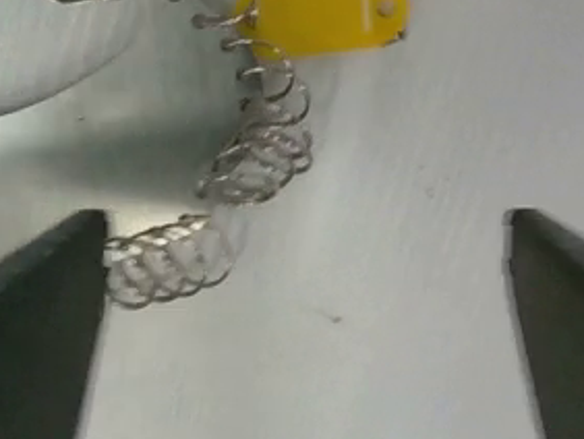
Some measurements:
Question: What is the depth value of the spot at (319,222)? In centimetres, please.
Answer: about 25 centimetres

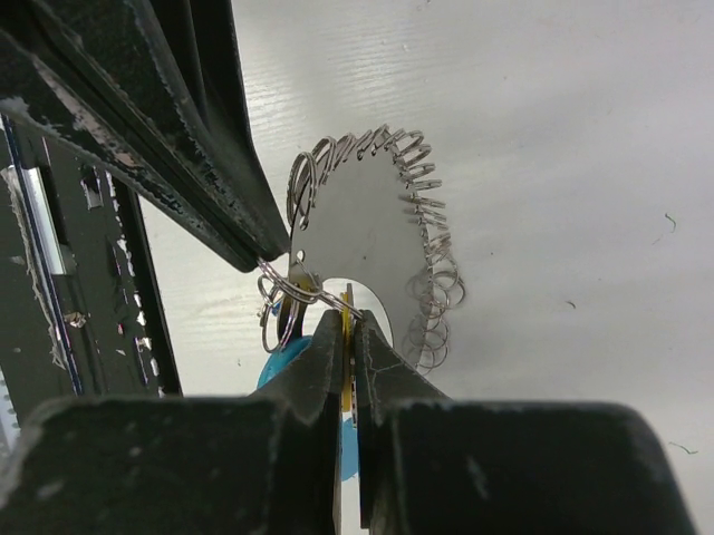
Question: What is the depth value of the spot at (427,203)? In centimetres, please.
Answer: about 25 centimetres

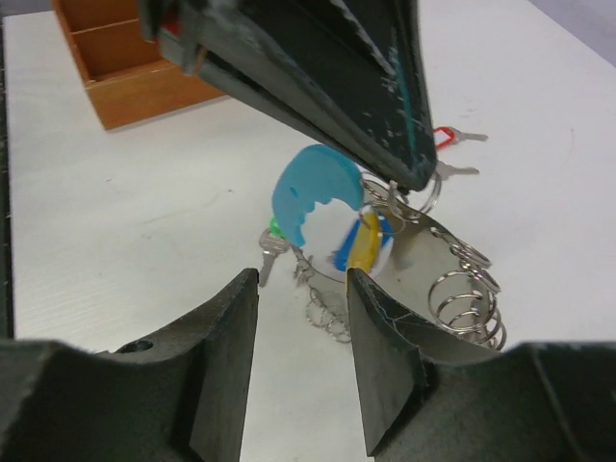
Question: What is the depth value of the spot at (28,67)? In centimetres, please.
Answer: about 40 centimetres

